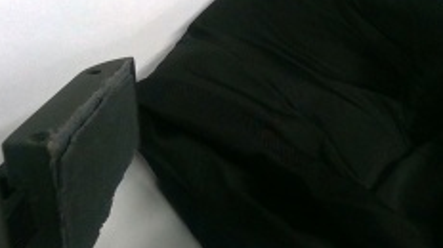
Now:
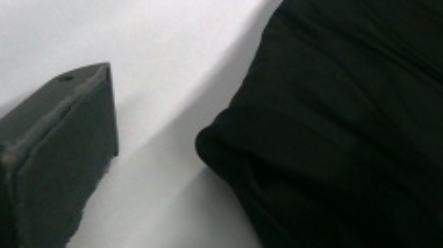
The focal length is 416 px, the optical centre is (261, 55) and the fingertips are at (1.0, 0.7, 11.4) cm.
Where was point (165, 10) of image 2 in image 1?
[105, 27]
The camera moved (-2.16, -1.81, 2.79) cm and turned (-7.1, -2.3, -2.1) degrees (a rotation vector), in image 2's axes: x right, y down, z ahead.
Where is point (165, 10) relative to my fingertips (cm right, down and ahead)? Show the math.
Match in image 1: (105, 27)
Lens distortion: small
Corrected for the turn = (105, 27) rotated by (7.1, 2.3, 2.1) degrees = (123, -30)
Shift in x = 123 - 165 = -42 px
Pixels from centre = 123 - 261 = -138 px
Depth = (focal length × move right - pixels from centre × move ahead) / shift = (416 × (-2.16) - (-138) × 2.79) / (-42) = (-898.56 - (-385.02)) / (-42) = -513.54 / (-42) = 12.2 cm
Right of the camera = (x - centre x) × depth / focal length = (165 - 261) × 12.2 / 416 = -2.8 cm
Down from the camera = (y - centre y) × depth / focal length = (10 - 55) × 12.2 / 416 = -1.3 cm
Offset = (right, down, depth) - fingertips = (-2.8, -1.3, 12.2) - (1.0, 0.7, 11.4) = (-3.8, -2.0, 0.8) cm
If I closed now, would that point be between the fingertips? maybe
